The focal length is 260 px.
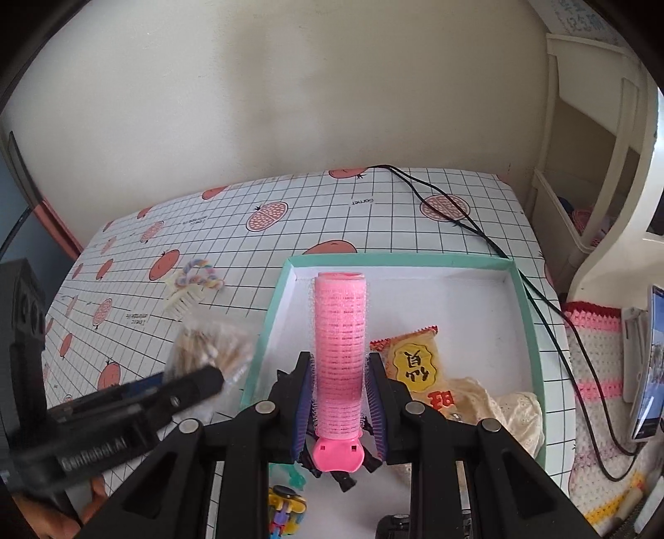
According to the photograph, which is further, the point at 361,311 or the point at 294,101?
the point at 294,101

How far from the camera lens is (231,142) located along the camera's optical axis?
1.465 feet

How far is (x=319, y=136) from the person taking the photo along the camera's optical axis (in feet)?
1.373

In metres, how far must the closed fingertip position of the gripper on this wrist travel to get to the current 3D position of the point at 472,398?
0.093

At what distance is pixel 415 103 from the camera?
0.328 m

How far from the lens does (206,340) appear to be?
0.147 meters

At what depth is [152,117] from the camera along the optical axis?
0.386 metres

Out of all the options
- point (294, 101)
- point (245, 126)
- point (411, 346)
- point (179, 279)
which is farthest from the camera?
point (245, 126)

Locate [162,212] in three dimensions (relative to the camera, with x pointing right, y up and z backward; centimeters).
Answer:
(-42.6, 19.7, -50.1)

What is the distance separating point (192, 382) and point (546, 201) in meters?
0.520

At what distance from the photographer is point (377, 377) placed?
9.9cm

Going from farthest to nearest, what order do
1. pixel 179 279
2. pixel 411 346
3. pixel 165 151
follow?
pixel 165 151
pixel 179 279
pixel 411 346

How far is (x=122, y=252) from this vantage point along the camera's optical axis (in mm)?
454

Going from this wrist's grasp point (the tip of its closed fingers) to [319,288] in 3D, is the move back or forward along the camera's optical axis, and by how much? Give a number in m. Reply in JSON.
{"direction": "back", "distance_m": 0.026}

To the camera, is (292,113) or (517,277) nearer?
(517,277)

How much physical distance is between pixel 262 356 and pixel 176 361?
0.259ft

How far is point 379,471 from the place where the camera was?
0.507 ft

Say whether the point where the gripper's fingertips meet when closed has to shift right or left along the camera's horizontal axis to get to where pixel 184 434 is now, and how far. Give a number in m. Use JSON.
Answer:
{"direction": "left", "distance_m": 0.046}

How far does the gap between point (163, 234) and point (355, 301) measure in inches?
19.96

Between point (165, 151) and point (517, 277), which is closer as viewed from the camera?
point (517, 277)

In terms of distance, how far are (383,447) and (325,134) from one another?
0.489 metres

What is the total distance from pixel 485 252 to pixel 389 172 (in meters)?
0.210

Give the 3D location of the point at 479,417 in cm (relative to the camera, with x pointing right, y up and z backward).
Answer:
(8.9, -7.7, -12.7)

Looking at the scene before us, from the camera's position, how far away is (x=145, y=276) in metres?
0.363

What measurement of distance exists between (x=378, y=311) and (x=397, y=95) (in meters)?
0.364

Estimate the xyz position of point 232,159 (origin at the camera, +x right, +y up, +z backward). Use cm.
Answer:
(-23.2, 30.0, -48.3)

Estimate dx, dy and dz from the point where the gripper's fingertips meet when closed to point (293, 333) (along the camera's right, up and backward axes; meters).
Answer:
(-0.041, -0.002, -0.110)
